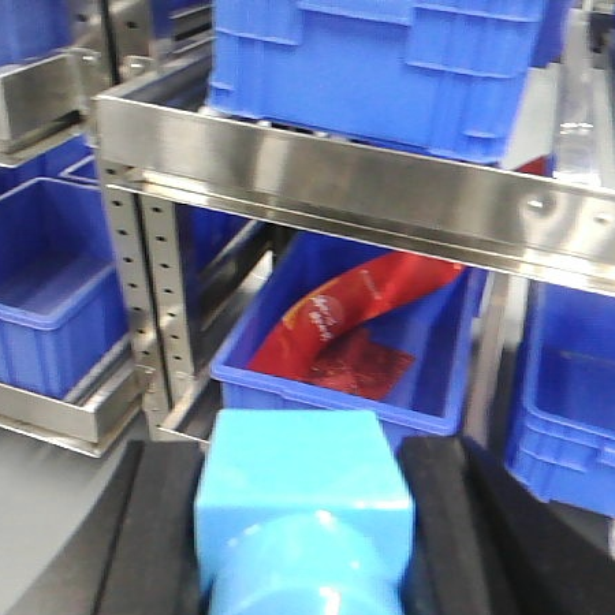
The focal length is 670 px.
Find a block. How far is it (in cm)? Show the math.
Pixel: (301, 479)
Edge pixels: (194, 532), (414, 532)
Span in pixels = 414 − 194 = 220 px
Real span ≈ 3.0 cm
Distance from the camera = focal length × real span / span in pixels = 670 × 3.0 / 220 = 9.1 cm
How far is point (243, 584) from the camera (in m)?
0.083
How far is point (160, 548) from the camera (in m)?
0.085
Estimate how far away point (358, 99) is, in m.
0.665
